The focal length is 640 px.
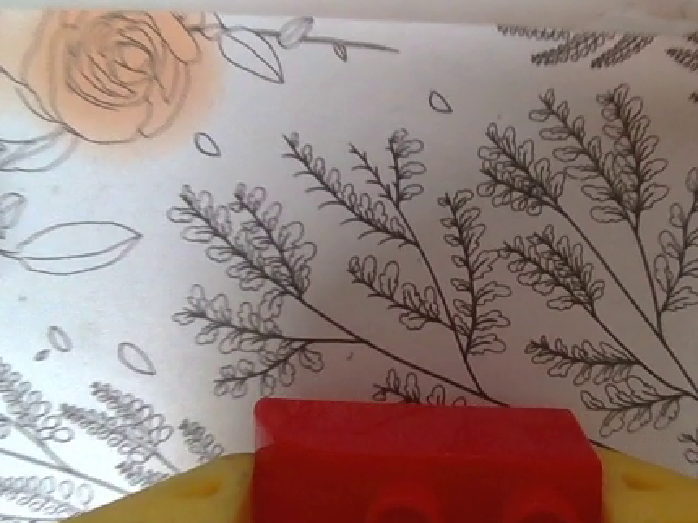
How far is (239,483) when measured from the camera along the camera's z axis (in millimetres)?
84

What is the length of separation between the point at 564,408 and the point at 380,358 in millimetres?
31

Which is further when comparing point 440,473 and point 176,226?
point 176,226

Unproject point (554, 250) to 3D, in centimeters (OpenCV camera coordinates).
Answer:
(3.3, -0.2, 9.8)

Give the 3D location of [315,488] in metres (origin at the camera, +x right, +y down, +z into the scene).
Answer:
(-0.004, 0.028, 0.081)

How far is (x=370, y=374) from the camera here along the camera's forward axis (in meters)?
0.10

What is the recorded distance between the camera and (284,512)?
0.08 m

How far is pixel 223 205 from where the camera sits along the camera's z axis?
0.10 m

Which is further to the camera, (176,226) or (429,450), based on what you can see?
(176,226)

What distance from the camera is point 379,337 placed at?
0.10 m

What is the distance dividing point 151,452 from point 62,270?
0.109 feet

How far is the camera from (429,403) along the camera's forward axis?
0.10 m

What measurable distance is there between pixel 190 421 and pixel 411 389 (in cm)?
3.7

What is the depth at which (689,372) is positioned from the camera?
0.10m

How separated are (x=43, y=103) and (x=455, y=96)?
67mm

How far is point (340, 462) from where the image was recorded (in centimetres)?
8.0

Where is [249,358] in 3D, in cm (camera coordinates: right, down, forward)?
(-1.6, 1.6, 10.5)

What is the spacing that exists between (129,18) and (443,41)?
50 mm

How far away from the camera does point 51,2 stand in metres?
0.08

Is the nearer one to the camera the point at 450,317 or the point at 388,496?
the point at 388,496

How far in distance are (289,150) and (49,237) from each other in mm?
42
